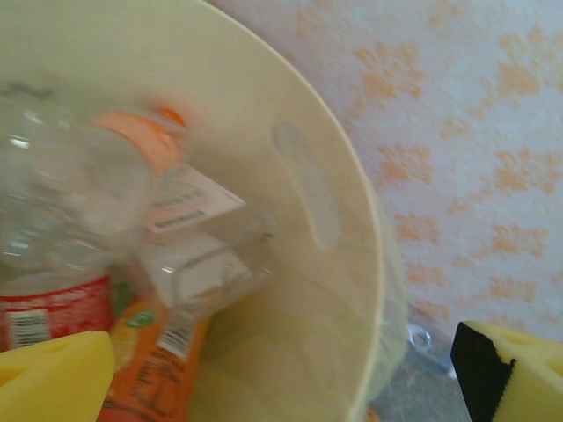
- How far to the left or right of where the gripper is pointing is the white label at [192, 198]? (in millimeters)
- 58 millimeters to the left.
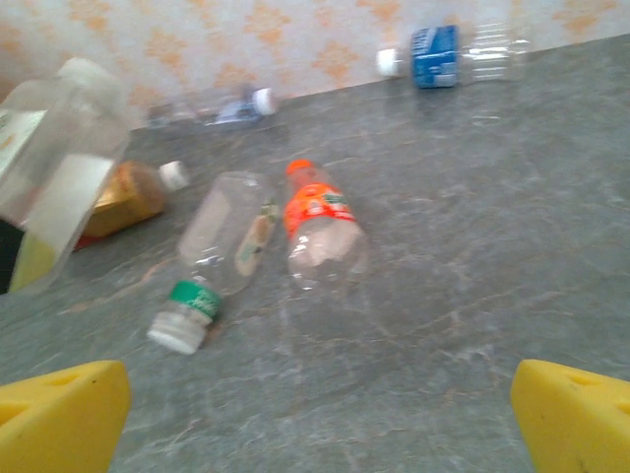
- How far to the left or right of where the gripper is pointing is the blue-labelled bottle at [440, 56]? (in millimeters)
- 133 millimeters to the right.
